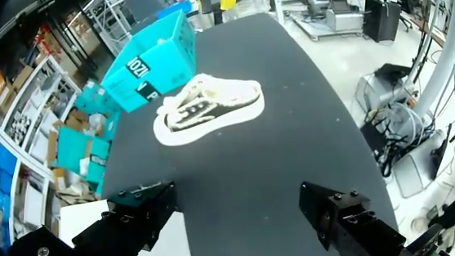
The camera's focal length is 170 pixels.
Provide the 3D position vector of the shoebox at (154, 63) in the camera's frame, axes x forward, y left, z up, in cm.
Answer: (42.7, 23.2, 17.5)
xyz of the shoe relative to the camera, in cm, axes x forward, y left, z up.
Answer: (30.8, 4.7, 3.9)
